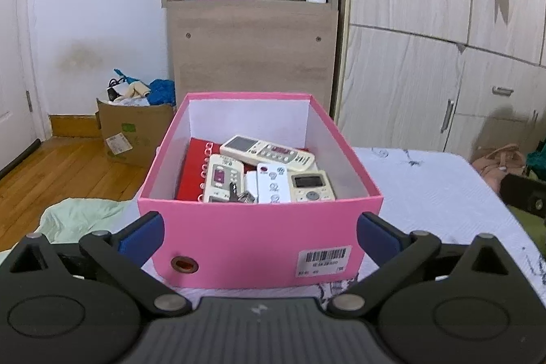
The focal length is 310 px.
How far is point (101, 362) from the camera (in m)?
0.04
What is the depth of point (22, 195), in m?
0.91
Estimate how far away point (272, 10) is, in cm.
75.2
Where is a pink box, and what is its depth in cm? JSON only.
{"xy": [241, 245], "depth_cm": 24.9}
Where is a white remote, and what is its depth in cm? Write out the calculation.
Pixel: (248, 150)
Opposite edges: (222, 145), (312, 164)
Apparent span = √((312 - 222)² + (164 - 145)²) = 92 px
Real span ≈ 14.6 cm
Depth = focal length · real span / apparent span = 310 · 14.6 / 92 = 49.2 cm
